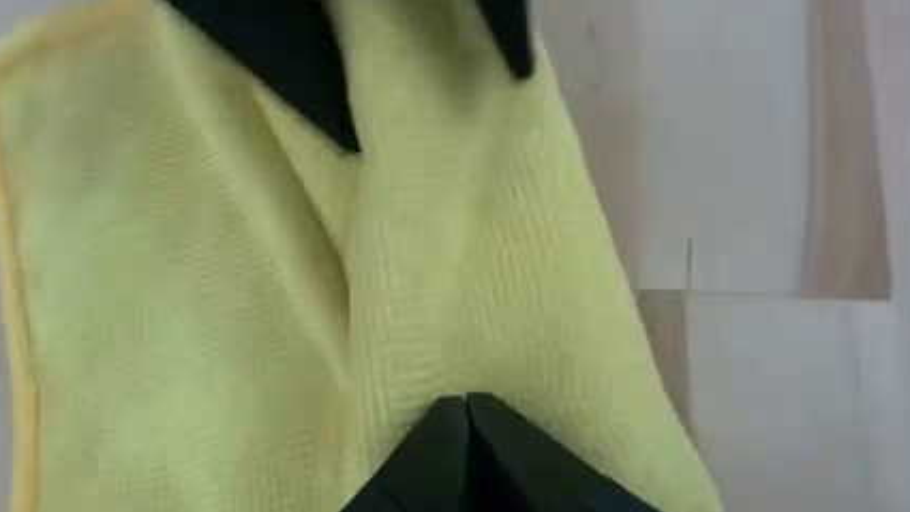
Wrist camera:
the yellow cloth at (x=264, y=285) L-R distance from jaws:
Left 4 cm.
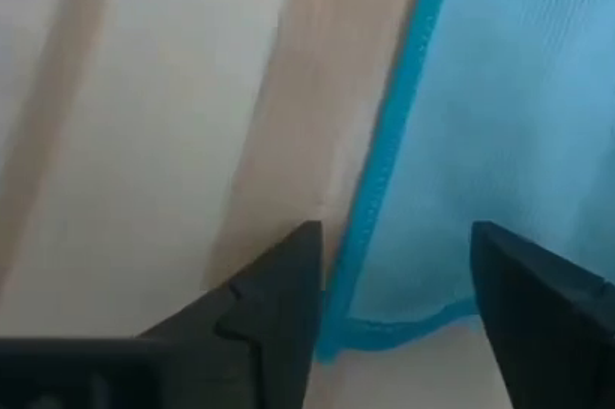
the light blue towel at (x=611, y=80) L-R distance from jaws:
Right 6 cm.
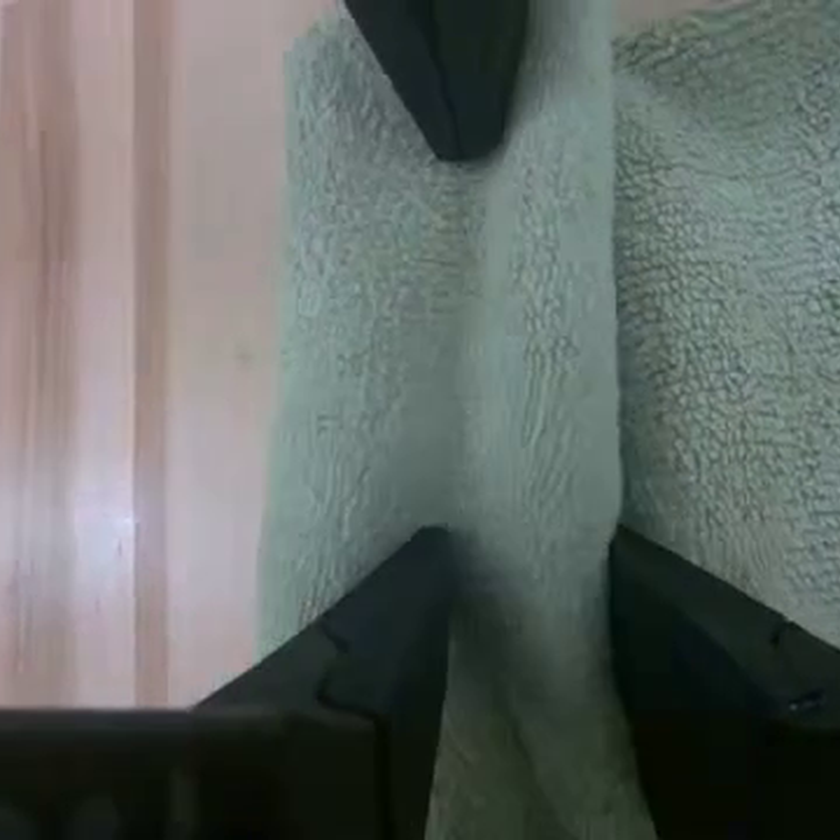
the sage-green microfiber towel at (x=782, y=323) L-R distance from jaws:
Right 4 cm.
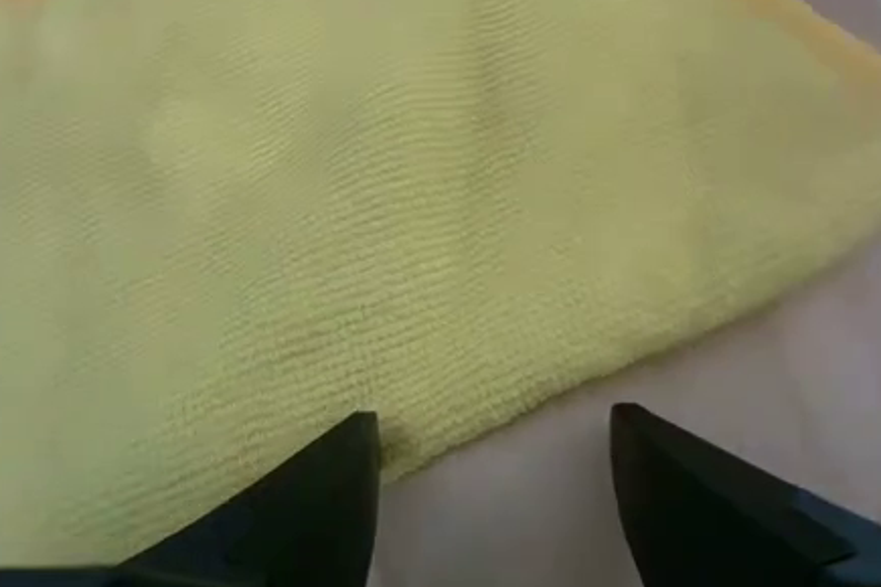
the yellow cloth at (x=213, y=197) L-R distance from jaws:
Left 5 cm.
